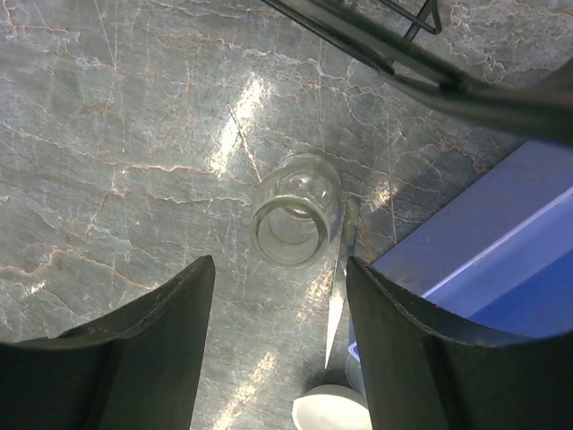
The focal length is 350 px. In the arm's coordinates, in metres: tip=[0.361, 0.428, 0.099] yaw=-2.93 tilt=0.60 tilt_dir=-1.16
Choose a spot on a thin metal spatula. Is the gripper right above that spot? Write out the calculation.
Thin metal spatula: at (351, 219)
Spot straight below the gripper: (282, 258)
Gap right in the image: about 0.033 m
Gap up in the image: about -0.003 m
Image right, in the arm's axes = (cos(yaw), sin(yaw)) = (cos(-2.93), sin(-2.93)) = (-0.978, -0.210)
Image up, in the arm's axes = (-sin(yaw), cos(yaw)) = (0.210, -0.978)
Move = gap right * image right + gap up * image up = 0.033 * (-0.978, -0.210) + (-0.003) * (0.210, -0.978) = (-0.033, -0.004) m
New position = tip + move = (0.361, 0.428) + (-0.033, -0.004) = (0.328, 0.424) m
Length of the move = sqrt((-0.033)^2 + (-0.004)^2) = 0.033 m
Lined up (within 0.02 m)? 0.033 >= 0.02, so no
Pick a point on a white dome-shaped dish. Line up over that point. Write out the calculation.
White dome-shaped dish: at (329, 407)
Spot straight below the gripper: (282, 258)
Gap right in the image: about 0.023 m
Gap up in the image: about -0.143 m
Image right, in the arm's axes = (cos(yaw), sin(yaw)) = (cos(-2.93), sin(-2.93)) = (-0.978, -0.210)
Image up, in the arm's axes = (-sin(yaw), cos(yaw)) = (0.210, -0.978)
Move = gap right * image right + gap up * image up = 0.023 * (-0.978, -0.210) + (-0.143) * (0.210, -0.978) = (-0.053, 0.135) m
New position = tip + move = (0.361, 0.428) + (-0.053, 0.135) = (0.308, 0.563) m
Length of the move = sqrt((-0.053)^2 + 0.135^2) = 0.145 m
Lined up before moving (within 0.02 m)? 0.145 >= 0.02, so no
